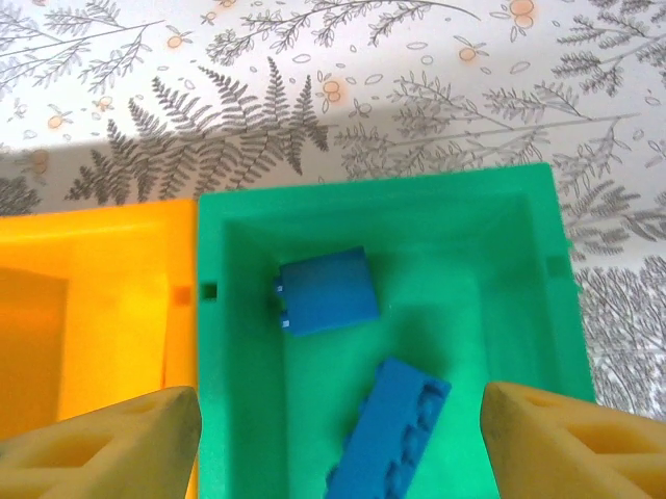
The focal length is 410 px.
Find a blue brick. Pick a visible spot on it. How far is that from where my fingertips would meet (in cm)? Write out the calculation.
Where the fingertips would meet: pixel (341, 403), depth ≈ 9.3 cm
Blue brick: pixel (385, 447), depth ≈ 16.0 cm
Forward = object depth - fingertip depth = 16.0 - 9.3 = 6.7 cm
Right of the fingertips ≈ 1.8 cm
Down from the fingertips ≈ 4.3 cm
Total distance = √(forward² + right² + down²) = √(6.7² + 1.8² + 4.3²) = 8.2 cm
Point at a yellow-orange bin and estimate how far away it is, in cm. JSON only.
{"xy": [98, 333], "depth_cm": 21.4}
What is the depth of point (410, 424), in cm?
16.1
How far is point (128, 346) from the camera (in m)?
0.21
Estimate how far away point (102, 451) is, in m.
0.06
